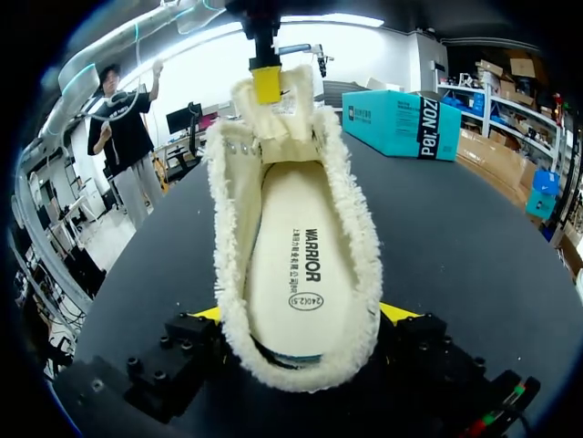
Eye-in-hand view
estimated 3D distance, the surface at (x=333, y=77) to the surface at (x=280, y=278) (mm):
3462
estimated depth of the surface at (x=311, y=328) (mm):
76
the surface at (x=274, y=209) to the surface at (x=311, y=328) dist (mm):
89
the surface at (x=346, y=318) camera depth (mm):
76
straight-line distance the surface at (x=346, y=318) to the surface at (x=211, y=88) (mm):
3542
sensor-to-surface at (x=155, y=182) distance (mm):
1180
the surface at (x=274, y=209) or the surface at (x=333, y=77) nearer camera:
surface at (x=274, y=209)
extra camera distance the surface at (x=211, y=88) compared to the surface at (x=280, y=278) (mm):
2110
